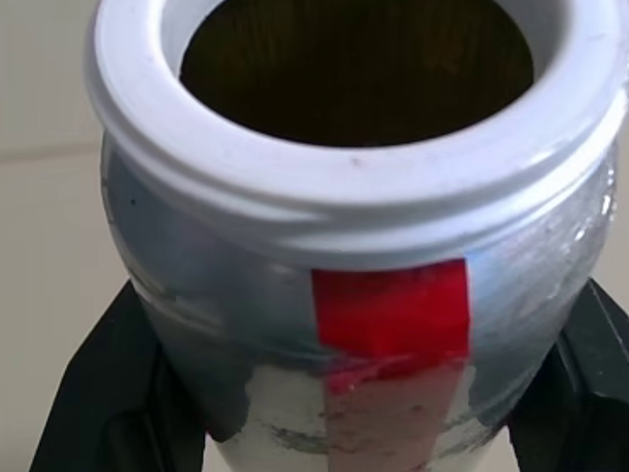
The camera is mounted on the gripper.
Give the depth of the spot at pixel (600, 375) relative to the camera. 8.3 centimetres
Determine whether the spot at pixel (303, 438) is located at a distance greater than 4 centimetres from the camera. yep
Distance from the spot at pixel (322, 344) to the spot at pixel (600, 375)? 4.0 centimetres
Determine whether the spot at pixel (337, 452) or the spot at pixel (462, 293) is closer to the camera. the spot at pixel (462, 293)
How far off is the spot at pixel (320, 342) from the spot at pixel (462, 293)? 1.4 centimetres
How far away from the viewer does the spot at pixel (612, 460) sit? 8.2 centimetres
